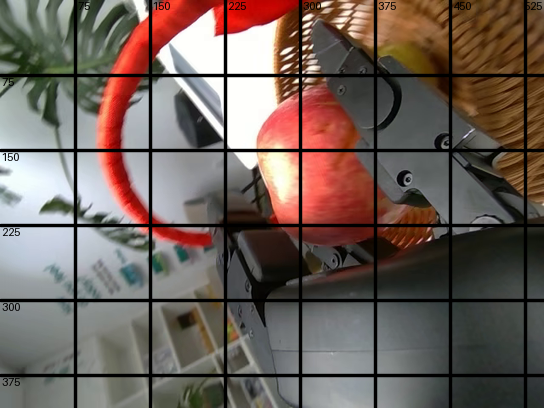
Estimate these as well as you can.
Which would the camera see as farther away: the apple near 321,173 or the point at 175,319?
The point at 175,319
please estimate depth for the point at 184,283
3.79 m
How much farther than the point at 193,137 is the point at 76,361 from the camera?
0.97 m
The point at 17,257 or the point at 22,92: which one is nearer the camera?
The point at 22,92
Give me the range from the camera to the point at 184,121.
2.38 m
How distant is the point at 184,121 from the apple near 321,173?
2.40 m
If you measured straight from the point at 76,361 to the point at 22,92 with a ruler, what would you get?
2.67 m
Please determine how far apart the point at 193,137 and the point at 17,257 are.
1.70 m
